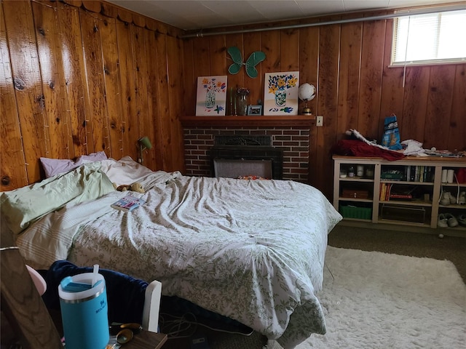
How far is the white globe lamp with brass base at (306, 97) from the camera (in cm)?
385.5
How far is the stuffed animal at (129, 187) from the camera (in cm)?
280.5
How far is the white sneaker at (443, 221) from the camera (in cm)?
341.4
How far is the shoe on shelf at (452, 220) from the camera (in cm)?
339.5
